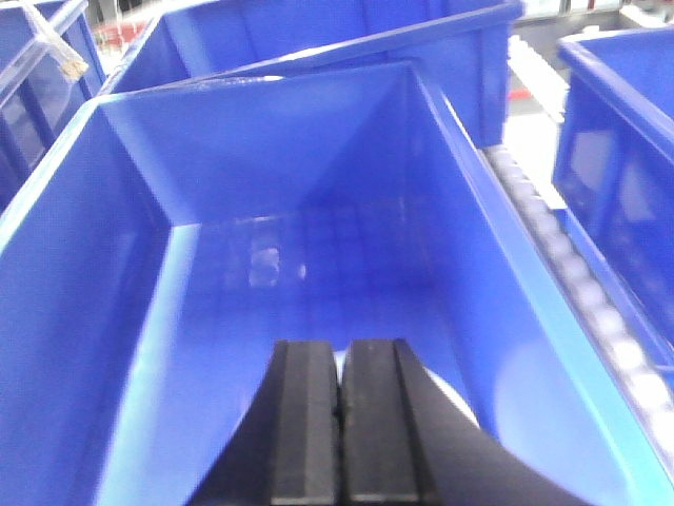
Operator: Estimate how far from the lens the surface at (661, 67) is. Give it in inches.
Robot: 22.1 in
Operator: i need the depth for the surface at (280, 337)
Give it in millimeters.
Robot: 469 mm
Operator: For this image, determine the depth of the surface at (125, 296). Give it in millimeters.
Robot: 518 mm
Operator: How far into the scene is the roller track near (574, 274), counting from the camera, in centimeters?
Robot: 50.6 cm
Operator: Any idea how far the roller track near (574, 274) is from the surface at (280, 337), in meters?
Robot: 0.288 m
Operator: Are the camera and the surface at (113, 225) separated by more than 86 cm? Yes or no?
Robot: no
